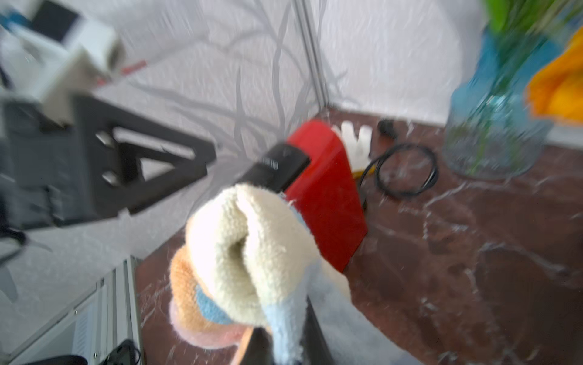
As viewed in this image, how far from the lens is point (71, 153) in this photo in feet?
0.35

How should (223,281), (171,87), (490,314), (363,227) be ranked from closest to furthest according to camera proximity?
(223,281) → (490,314) → (363,227) → (171,87)

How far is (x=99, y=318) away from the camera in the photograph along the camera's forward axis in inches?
17.09

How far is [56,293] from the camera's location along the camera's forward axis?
1.560 feet

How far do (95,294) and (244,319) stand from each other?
0.64 m

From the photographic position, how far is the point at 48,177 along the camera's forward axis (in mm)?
104

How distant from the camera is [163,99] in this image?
0.47 metres

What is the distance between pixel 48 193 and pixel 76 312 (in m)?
0.58

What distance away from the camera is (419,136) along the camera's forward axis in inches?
18.11

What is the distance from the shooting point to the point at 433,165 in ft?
1.28

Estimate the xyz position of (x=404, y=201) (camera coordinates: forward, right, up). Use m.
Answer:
(0.366, 0.214, -0.029)

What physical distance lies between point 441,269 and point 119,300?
24.37 inches

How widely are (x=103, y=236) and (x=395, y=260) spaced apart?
0.63 meters

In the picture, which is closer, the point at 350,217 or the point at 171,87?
the point at 350,217

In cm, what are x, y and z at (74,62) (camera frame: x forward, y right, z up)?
(14.1, -14.5, 7.8)

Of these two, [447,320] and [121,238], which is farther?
[121,238]

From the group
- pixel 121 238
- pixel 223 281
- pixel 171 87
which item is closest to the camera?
pixel 223 281

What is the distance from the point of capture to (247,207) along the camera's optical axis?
2.70 inches

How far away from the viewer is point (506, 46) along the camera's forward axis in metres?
0.26

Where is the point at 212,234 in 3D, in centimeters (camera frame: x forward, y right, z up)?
(6.8, -2.4, -1.5)

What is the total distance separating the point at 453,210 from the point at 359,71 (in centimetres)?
41.5

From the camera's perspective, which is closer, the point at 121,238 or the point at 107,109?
the point at 107,109
